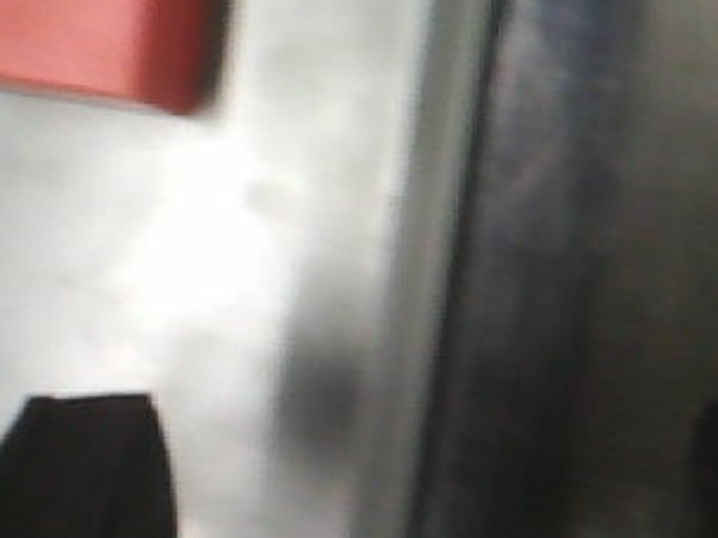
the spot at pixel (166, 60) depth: 179 millimetres
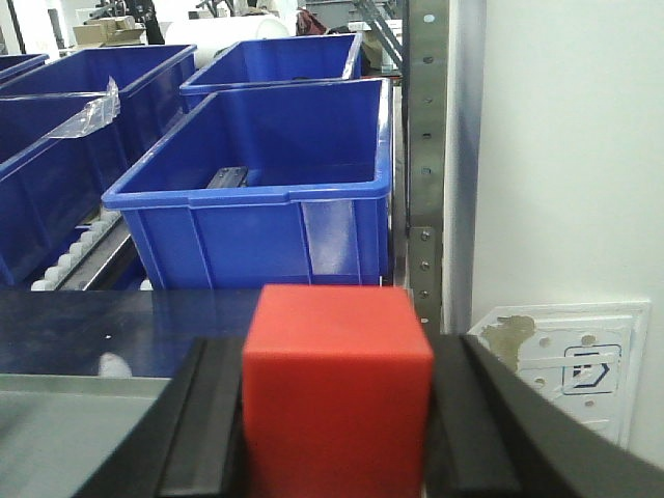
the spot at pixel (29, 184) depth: 785 millimetres
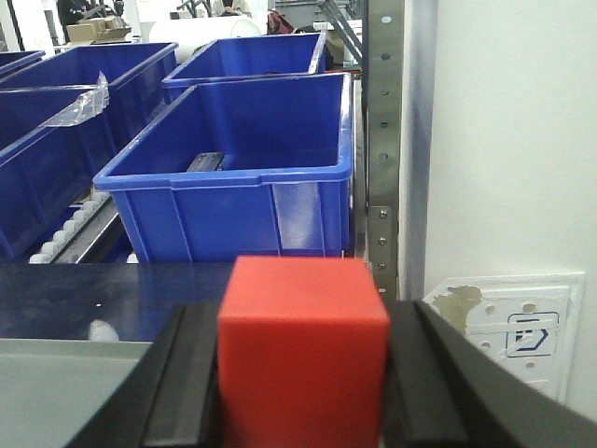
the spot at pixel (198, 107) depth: 982 millimetres
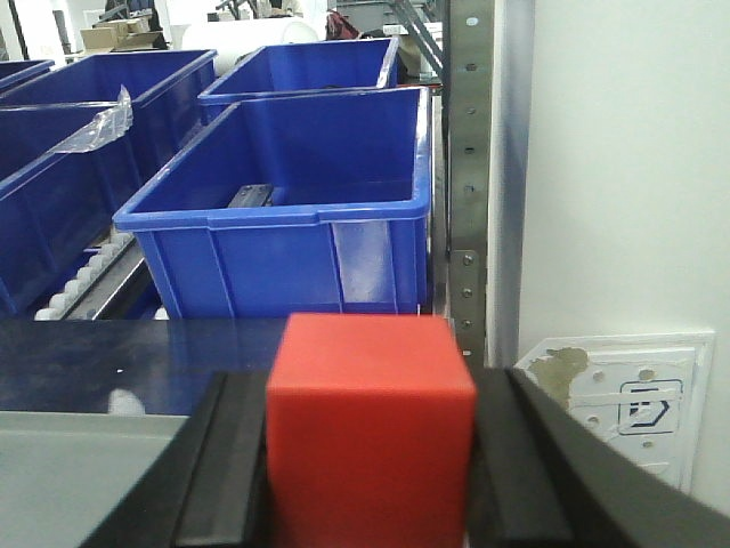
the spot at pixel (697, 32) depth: 671 millimetres
